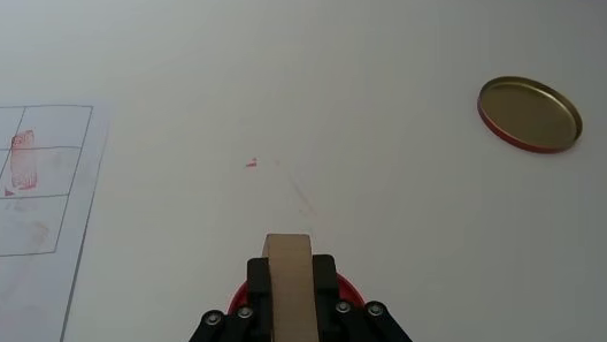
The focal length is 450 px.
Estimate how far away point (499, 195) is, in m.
0.271
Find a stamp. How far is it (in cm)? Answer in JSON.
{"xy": [290, 295], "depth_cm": 16.3}
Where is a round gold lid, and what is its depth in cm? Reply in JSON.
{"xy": [529, 112], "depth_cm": 31.3}
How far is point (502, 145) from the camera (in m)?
0.296
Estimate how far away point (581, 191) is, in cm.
27.7
